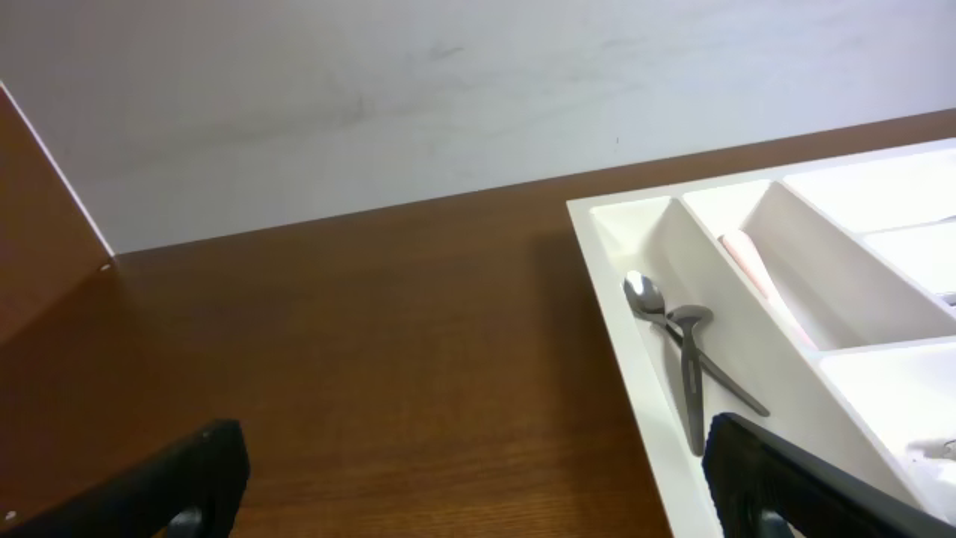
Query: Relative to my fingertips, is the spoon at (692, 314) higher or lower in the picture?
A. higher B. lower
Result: A. higher
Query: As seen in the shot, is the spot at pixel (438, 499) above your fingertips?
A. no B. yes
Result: A. no
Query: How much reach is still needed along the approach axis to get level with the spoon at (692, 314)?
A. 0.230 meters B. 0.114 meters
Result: A. 0.230 meters
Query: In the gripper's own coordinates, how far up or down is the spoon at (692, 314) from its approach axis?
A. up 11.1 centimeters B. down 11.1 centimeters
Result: B. down 11.1 centimeters
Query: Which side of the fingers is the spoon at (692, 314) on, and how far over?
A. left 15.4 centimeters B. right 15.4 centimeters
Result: B. right 15.4 centimeters
